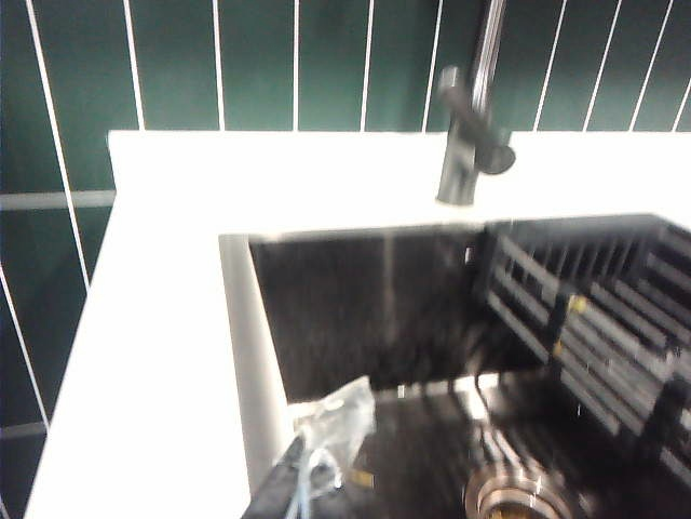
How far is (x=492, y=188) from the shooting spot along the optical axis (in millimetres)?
607

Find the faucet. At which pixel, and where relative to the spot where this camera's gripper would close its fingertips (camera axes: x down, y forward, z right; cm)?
(464, 162), offset (-13.8, 40.6, 12.2)

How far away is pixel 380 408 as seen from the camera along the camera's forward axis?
0.54 meters

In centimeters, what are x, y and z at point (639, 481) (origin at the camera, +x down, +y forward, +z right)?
(20.1, 44.7, 26.0)

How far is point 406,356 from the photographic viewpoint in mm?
538

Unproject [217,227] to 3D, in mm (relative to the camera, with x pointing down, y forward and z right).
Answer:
(-30, 441, -123)

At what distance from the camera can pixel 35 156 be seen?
47.7 cm

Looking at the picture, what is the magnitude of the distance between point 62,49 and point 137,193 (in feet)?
0.46

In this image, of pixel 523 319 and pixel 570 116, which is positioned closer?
pixel 523 319

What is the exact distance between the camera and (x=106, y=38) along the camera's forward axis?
452mm

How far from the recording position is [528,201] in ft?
1.88

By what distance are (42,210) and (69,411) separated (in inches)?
13.36

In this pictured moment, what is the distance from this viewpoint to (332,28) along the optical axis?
50.3 centimetres

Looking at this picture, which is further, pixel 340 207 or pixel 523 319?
pixel 340 207

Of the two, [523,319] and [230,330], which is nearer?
[230,330]

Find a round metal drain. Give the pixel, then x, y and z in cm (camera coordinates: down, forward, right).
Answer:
(518, 492), at (21.6, 45.9, 15.3)

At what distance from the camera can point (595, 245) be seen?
1.668 ft

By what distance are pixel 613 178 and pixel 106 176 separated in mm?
634

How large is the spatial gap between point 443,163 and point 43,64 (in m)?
0.39
